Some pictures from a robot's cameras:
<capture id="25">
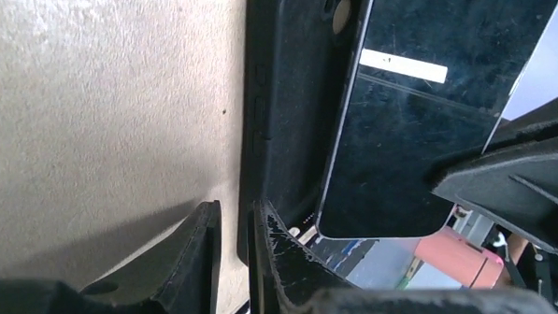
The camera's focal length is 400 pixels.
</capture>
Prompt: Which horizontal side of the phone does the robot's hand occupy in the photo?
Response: left

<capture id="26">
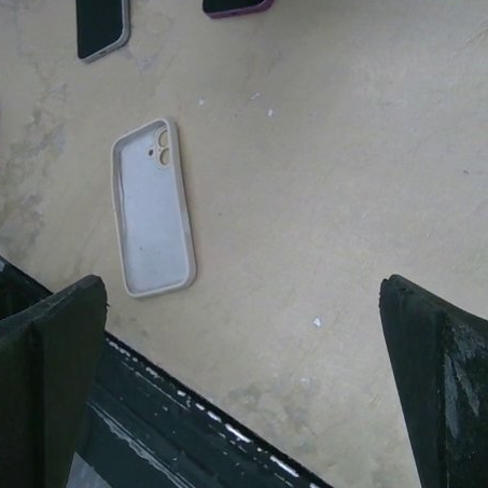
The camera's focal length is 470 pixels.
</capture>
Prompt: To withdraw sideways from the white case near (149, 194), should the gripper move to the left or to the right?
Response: right

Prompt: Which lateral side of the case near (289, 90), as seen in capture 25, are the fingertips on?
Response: left

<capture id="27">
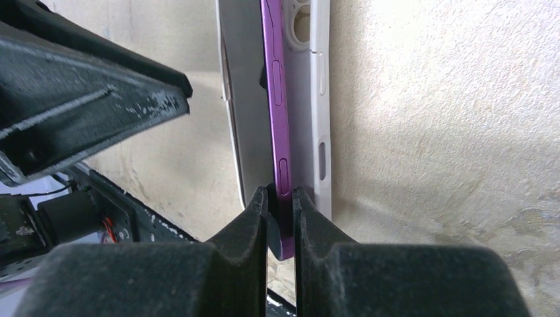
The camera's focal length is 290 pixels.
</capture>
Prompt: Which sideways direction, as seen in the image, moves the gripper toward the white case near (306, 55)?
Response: right

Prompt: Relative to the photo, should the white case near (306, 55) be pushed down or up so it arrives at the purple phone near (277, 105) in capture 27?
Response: down

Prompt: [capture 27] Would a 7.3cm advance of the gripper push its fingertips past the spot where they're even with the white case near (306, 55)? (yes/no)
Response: yes

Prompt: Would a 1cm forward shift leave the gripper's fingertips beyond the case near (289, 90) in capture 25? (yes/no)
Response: no

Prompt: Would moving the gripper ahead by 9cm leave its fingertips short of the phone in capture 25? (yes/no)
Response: no

